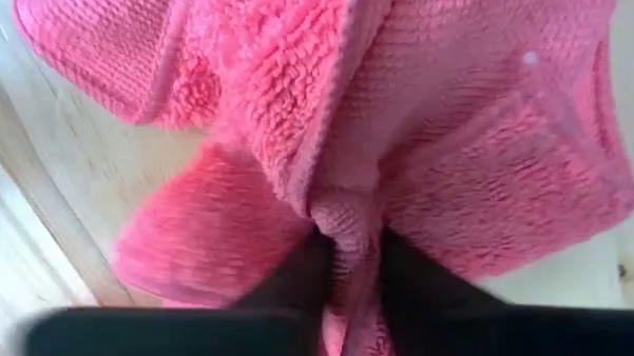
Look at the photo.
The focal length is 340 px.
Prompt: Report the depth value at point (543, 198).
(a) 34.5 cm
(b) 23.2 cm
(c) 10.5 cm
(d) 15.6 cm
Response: c

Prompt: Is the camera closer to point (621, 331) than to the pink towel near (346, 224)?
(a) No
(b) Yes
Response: b

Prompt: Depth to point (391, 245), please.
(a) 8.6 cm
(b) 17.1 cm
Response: a

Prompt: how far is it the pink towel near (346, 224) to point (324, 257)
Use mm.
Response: 12 mm

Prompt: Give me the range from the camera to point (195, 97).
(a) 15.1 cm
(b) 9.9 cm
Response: b

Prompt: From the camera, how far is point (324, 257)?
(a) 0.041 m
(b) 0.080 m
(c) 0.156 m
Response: b

